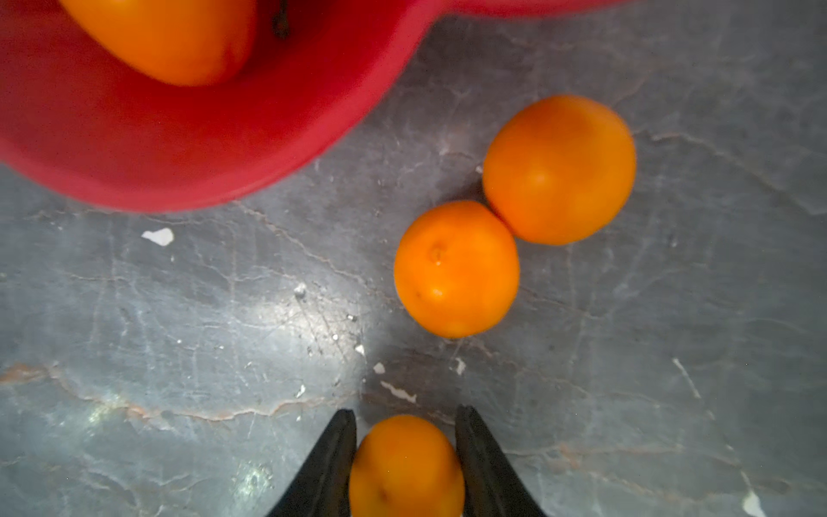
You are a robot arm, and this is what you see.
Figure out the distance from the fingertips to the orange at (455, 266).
Approximately 0.058 m
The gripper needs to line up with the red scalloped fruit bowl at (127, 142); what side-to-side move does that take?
Left by 0.046 m
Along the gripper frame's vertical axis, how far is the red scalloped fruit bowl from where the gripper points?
Up by 0.082 m
